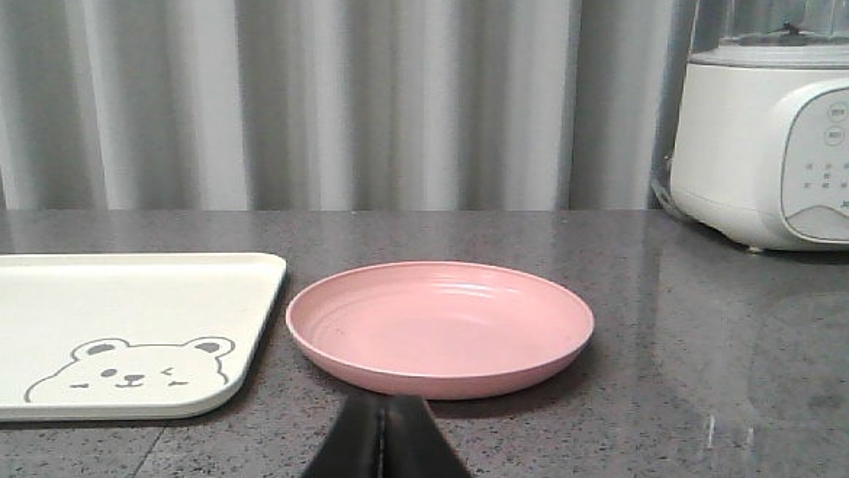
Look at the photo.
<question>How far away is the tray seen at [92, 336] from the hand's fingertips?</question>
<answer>0.422 meters</answer>
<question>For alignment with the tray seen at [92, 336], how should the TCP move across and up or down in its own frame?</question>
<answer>0.195 meters to the left, 0.147 meters down</answer>
